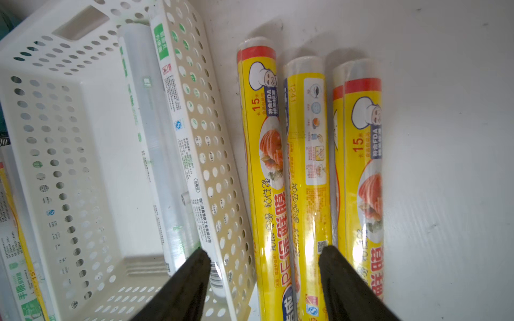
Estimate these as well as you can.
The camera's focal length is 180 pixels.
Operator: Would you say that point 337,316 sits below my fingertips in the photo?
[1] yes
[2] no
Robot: [1] yes
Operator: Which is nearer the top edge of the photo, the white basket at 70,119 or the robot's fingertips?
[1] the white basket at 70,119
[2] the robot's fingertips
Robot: [1] the white basket at 70,119
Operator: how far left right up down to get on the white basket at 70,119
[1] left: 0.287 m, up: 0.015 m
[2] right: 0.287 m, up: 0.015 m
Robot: [1] left: 0.287 m, up: 0.015 m
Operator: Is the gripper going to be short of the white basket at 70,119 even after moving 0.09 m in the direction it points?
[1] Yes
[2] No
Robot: [1] Yes
